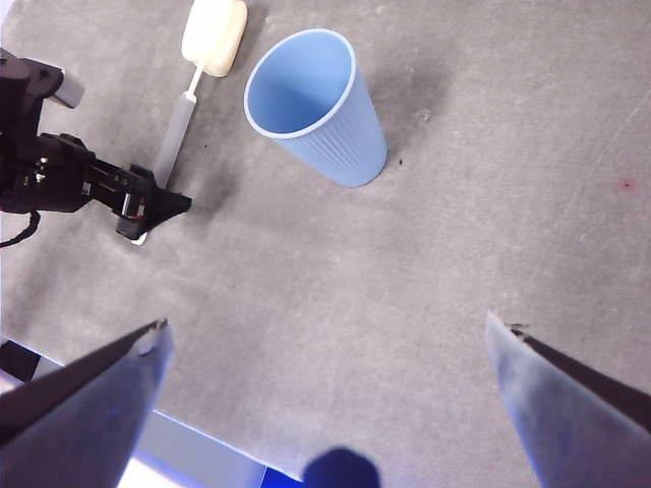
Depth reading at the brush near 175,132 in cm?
The brush near 175,132 is at a depth of 49.1 centimeters.
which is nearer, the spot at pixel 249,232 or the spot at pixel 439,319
Of the spot at pixel 249,232 and the spot at pixel 439,319, the one in front from the camera's view is the spot at pixel 439,319.
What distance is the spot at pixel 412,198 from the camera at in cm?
Looking through the camera, the spot at pixel 412,198 is about 36.3 centimeters away.
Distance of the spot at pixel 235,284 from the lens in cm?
Measured from the camera, the spot at pixel 235,284 is 40.6 centimeters away.
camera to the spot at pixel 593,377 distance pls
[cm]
The camera sees the spot at pixel 593,377 at a depth of 8.1 centimeters.
